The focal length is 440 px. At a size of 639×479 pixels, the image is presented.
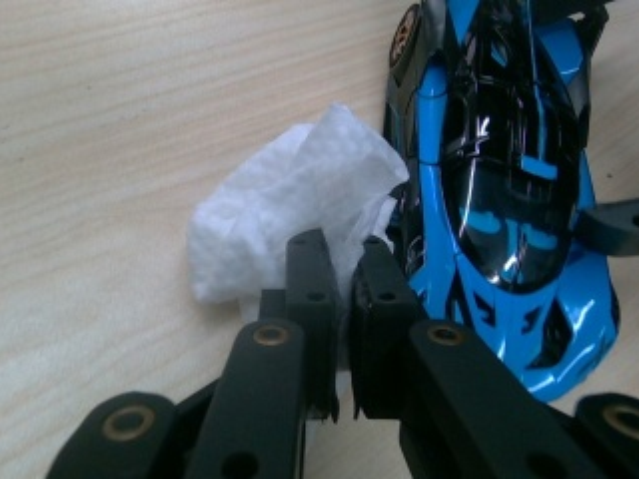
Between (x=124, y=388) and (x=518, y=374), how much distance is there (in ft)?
0.323

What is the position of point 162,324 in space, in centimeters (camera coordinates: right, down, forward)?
(-4.2, 2.2, 11.2)

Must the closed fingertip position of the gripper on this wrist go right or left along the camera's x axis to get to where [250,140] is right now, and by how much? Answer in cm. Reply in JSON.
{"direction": "left", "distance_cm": 2.5}

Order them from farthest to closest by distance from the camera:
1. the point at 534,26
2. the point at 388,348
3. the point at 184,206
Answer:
1. the point at 534,26
2. the point at 184,206
3. the point at 388,348

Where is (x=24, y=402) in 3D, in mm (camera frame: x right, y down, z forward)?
(-70, 39, 97)

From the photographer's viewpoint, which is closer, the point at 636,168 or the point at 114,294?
the point at 114,294

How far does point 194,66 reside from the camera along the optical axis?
0.141 meters

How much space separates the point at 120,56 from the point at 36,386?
0.101 metres

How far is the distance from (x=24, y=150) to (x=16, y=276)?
3.7cm

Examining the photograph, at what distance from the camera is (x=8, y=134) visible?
11.6 cm

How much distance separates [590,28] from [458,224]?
0.100 metres

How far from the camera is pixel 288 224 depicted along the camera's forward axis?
87 millimetres

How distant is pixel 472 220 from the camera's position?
0.118 meters

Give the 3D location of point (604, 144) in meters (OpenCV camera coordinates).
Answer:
(0.118, -0.040, 0.187)

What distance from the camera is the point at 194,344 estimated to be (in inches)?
4.45

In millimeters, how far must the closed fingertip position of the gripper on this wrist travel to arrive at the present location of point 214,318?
34

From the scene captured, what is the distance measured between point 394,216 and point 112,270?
0.252 ft

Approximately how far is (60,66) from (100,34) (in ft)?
0.058

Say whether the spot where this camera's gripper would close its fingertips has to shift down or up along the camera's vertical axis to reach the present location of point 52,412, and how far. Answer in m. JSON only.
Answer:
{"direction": "down", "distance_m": 0.034}

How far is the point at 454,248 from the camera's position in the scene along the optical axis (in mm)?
116

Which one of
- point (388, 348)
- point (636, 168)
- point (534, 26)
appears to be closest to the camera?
point (388, 348)

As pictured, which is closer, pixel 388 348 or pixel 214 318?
pixel 388 348

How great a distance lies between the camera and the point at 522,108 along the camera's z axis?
12.6 centimetres

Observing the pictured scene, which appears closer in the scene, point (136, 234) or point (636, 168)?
point (136, 234)

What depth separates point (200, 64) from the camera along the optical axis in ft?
0.467

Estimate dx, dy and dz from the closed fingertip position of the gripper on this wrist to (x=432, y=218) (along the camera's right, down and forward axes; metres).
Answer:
(0.028, -0.013, 0.004)

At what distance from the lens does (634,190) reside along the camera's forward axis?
0.600 ft
